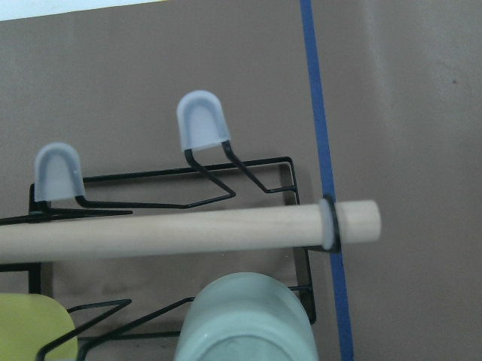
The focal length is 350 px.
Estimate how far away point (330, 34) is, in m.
0.321
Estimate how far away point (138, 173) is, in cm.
30.8
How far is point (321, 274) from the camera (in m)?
0.281
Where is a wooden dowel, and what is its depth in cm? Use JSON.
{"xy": [187, 234], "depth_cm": 11.5}
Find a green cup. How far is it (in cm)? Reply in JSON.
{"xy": [245, 320], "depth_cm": 13.8}
